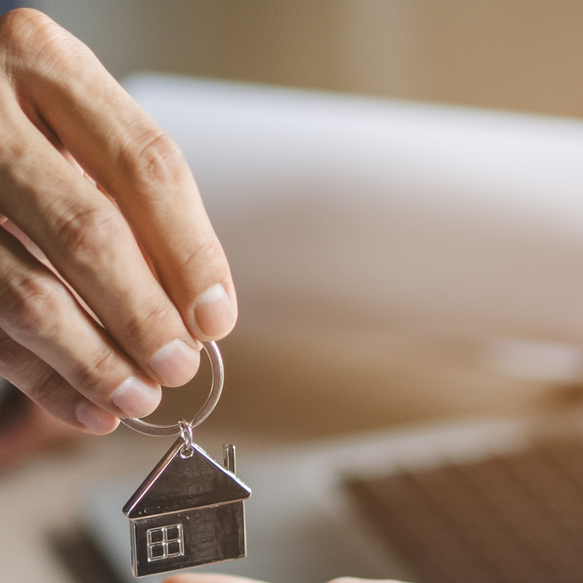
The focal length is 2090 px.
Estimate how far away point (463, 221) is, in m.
0.969
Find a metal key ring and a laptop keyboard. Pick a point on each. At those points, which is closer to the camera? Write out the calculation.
Metal key ring: pixel (201, 413), depth ≈ 56.3 cm
Laptop keyboard: pixel (531, 535), depth ≈ 79.2 cm
Compare the depths: 56.3 < 79.2
Closer to the camera: metal key ring
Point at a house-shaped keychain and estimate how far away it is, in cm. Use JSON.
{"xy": [187, 513], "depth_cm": 54.7}
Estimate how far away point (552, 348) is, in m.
0.987
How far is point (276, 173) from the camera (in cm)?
97.2
